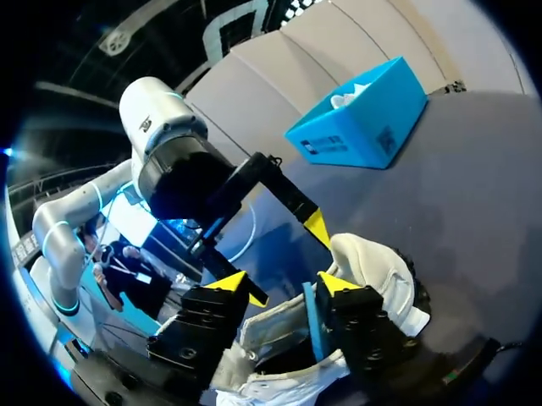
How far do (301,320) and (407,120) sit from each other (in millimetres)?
416

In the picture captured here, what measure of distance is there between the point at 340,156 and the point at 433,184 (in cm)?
24.0

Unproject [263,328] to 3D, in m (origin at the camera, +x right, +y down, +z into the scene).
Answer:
(-0.017, 0.103, 0.127)

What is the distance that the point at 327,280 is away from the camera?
9.8 cm

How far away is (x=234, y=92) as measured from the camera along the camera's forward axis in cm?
143.7

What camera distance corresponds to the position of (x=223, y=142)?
1663mm

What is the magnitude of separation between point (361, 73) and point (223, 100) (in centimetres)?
160.4

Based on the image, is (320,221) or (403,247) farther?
(403,247)

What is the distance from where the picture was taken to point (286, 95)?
147.6cm

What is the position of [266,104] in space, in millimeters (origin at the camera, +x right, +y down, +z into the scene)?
(-163, -999, 1506)

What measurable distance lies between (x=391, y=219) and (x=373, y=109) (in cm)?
19.6

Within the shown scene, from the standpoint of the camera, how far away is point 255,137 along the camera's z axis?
5.418 ft

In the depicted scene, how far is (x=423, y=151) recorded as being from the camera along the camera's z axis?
9.36 inches

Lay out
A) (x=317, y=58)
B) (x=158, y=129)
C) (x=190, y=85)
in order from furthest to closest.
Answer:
(x=190, y=85) → (x=317, y=58) → (x=158, y=129)

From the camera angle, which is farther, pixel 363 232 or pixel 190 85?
pixel 190 85

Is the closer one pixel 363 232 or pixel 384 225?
pixel 384 225

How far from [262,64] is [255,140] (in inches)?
32.62

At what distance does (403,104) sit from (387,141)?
119 mm

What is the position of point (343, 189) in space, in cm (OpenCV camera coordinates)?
(12.9, -4.1, 36.6)

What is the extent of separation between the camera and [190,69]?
145.35 inches

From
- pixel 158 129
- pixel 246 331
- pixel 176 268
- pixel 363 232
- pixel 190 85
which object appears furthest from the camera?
pixel 190 85

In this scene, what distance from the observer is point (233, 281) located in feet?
0.332

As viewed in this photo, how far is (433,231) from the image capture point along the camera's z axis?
156 mm
